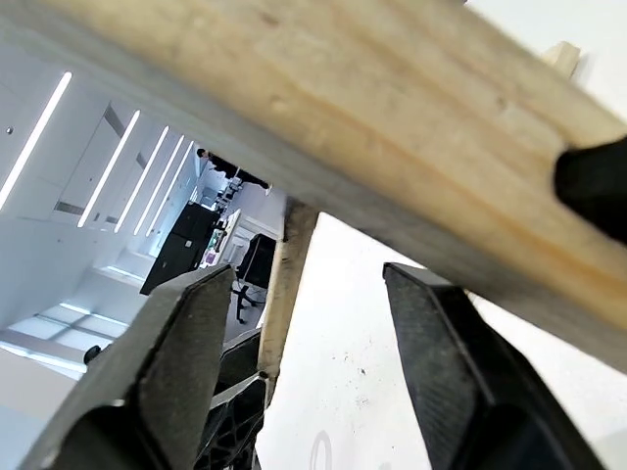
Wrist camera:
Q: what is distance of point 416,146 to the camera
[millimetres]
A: 54
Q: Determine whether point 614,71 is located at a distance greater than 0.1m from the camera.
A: yes
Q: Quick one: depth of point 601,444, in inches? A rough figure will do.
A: 5
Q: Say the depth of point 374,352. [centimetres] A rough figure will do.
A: 29
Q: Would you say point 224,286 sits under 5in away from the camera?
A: yes
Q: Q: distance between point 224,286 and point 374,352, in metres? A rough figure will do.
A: 0.23
